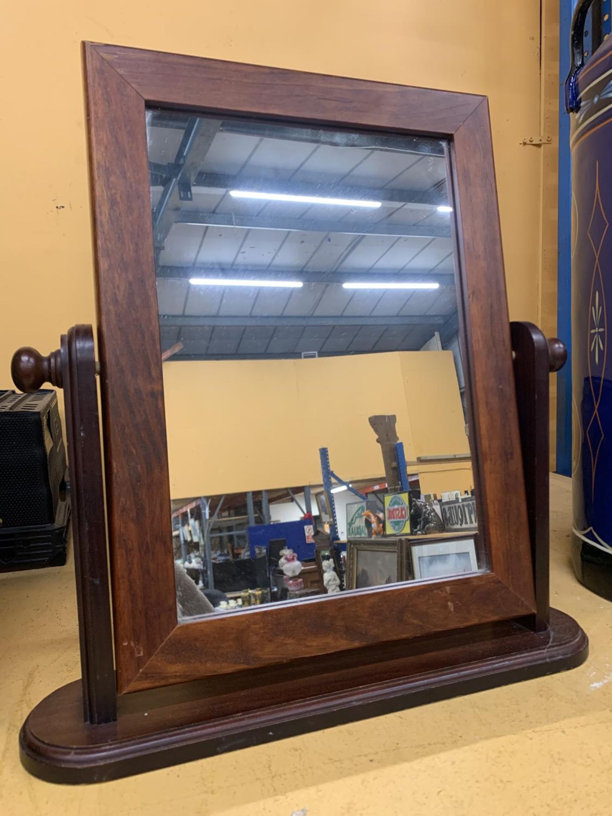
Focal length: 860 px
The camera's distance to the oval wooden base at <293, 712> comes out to 660 millimeters.
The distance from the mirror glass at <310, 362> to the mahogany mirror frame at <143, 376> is 156 millimeters.
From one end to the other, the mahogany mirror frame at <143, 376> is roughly 473 millimeters.
